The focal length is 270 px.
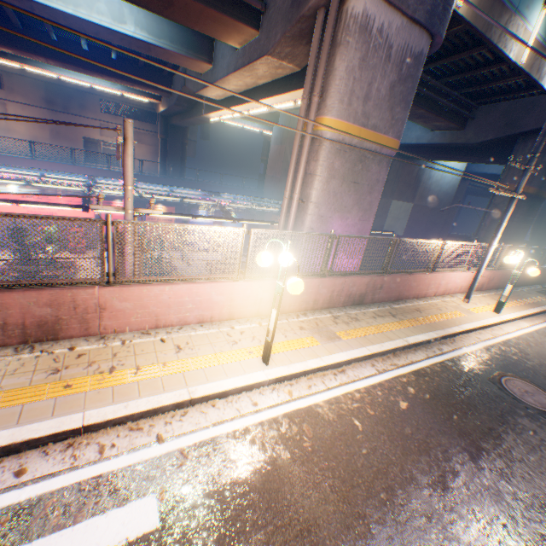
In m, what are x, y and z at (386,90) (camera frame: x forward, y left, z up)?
(7.93, -3.28, 5.29)

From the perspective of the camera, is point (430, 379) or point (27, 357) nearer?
point (27, 357)

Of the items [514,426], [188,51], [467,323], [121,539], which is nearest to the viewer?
[121,539]

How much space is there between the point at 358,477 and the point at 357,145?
815 centimetres

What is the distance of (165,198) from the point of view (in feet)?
53.8

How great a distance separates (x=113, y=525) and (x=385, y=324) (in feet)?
23.0

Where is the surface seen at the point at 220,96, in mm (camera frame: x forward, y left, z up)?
(16109, 3096, 10396)

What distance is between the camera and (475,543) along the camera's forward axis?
3254 mm

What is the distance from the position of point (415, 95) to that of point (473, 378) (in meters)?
13.8

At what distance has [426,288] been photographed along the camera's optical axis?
10.2 meters

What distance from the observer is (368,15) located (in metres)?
6.84

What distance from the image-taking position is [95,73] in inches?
792

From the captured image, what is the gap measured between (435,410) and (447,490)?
1.61 metres

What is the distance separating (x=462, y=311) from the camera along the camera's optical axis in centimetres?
982

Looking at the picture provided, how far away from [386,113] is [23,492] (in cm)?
1084

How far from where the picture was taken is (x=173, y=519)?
296cm

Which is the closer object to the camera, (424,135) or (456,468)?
(456,468)

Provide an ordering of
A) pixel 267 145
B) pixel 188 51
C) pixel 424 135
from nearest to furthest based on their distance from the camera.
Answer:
pixel 188 51, pixel 424 135, pixel 267 145

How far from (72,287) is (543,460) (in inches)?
335

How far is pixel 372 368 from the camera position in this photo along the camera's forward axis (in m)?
6.09

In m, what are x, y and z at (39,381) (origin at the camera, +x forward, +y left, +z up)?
(4.02, 3.44, -1.60)

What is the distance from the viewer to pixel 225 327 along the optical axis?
6207 mm

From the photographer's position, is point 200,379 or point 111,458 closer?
point 111,458
